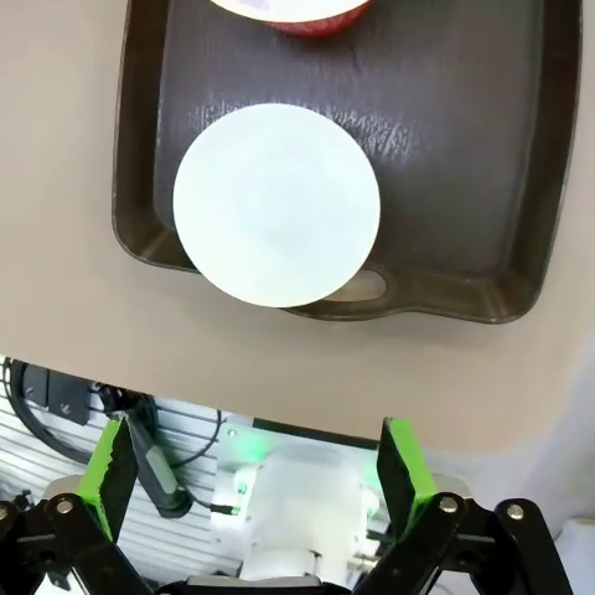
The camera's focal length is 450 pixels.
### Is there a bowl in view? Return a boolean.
true

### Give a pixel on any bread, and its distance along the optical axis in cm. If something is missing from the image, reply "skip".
skip

